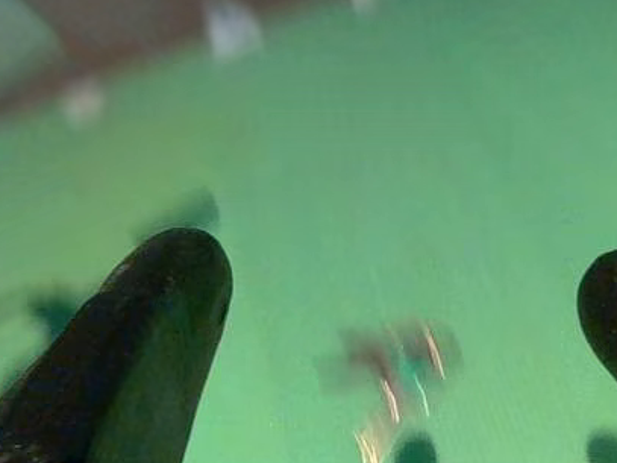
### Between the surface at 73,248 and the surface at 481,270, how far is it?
25.1 cm

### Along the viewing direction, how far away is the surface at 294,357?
27.4 cm

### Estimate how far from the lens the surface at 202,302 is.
9.2 cm

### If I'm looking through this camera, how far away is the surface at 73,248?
39.1 cm

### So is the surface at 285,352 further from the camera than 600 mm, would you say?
nope

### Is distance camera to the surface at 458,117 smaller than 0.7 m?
yep

